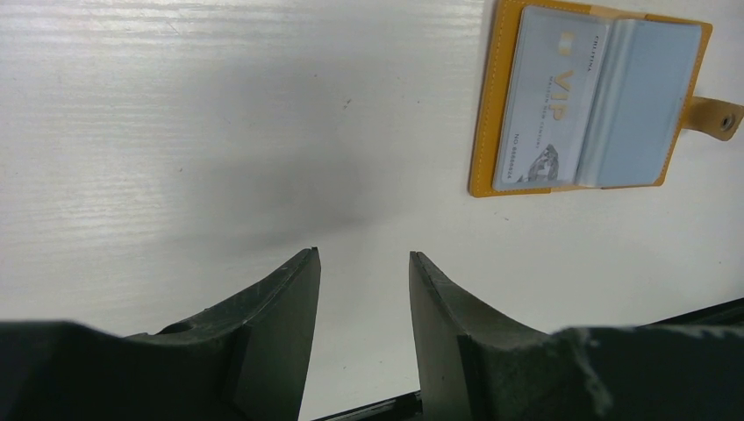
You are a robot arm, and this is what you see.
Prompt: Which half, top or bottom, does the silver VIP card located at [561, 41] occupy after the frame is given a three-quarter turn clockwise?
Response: Top.

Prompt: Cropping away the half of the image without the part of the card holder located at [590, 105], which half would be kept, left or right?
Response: Right.

